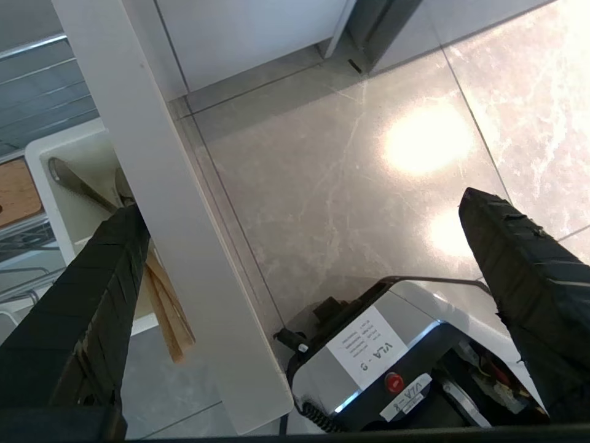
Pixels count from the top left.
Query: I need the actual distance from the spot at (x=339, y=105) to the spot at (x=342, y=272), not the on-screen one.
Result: Around 37.4 cm, point to point.
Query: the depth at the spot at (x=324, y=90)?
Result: It's roughly 89.8 cm from the lens.
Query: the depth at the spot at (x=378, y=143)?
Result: Maybe 91.6 cm.
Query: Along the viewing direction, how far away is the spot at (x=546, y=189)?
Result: About 95.9 cm.
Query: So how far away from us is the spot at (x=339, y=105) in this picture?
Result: 90.3 cm.
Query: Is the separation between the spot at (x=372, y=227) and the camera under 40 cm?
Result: No.
